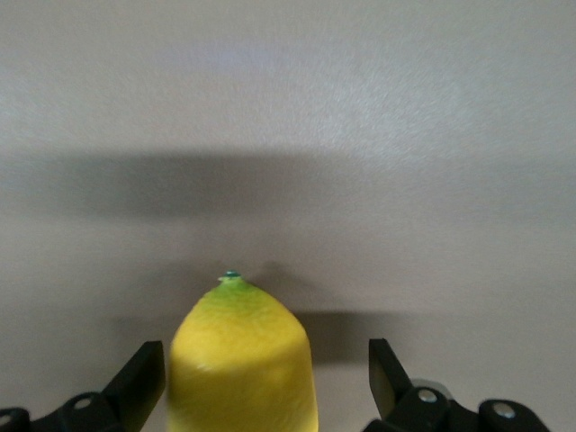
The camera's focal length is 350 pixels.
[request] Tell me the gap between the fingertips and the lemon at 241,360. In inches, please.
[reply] about 1.8 inches
